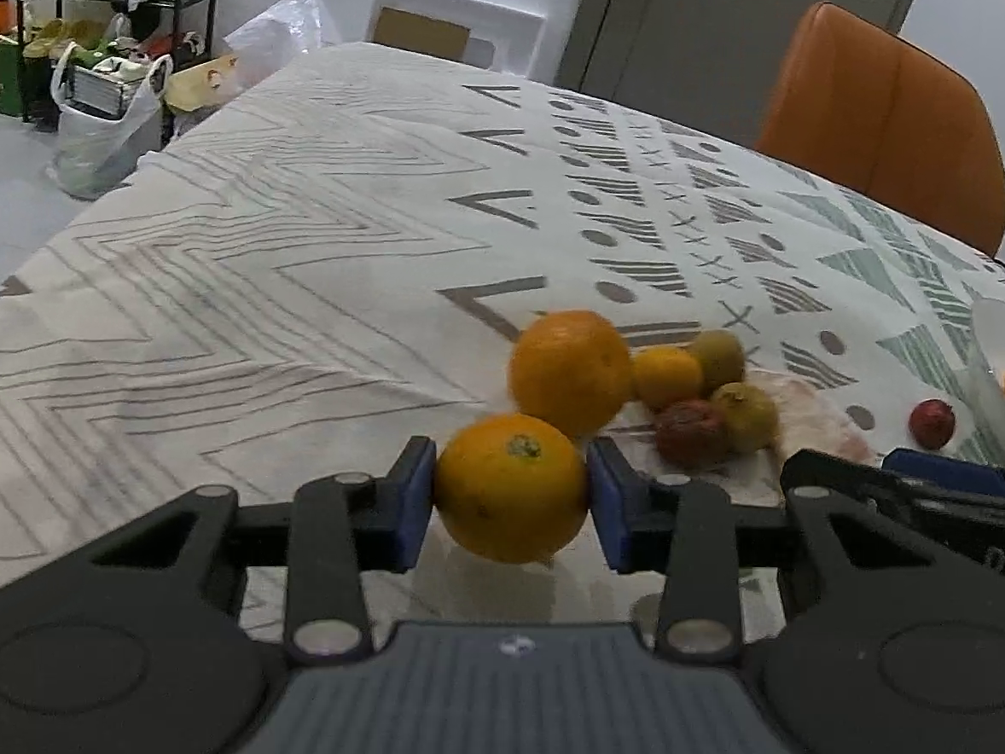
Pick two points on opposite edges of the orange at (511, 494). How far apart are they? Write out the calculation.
True size ≈ 3.4 cm
Edge pixels: (511, 413), (511, 563)
Apparent size = 563 - 413 = 150 px
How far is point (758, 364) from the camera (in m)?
0.273
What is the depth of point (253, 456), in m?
0.168
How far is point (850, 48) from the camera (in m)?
0.691
